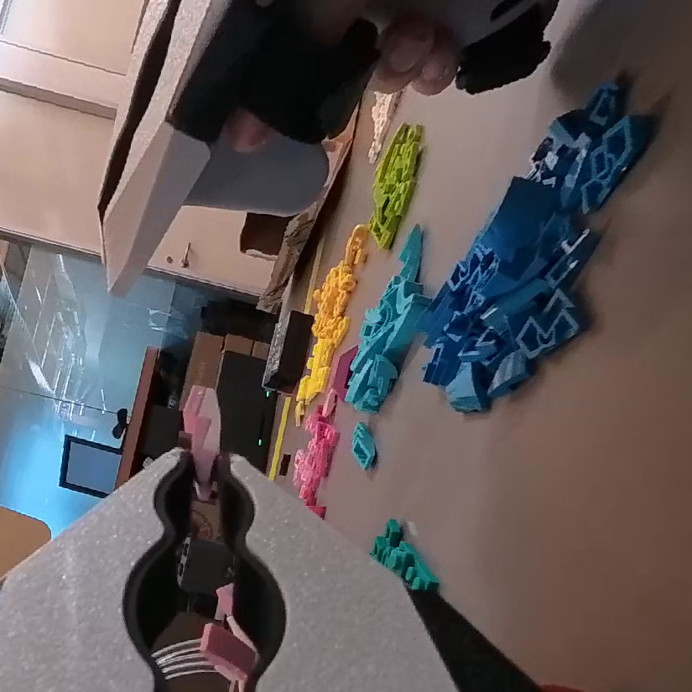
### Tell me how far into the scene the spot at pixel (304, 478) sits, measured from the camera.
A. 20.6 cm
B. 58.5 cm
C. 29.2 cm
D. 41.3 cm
D

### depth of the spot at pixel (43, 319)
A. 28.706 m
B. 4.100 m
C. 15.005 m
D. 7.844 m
B

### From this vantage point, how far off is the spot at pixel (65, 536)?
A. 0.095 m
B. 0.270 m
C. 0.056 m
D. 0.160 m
A

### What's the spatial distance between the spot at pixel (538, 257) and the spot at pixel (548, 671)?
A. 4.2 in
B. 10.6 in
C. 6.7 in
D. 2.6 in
A

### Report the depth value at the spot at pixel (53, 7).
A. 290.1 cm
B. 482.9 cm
B

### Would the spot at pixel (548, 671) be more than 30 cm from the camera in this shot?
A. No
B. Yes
A

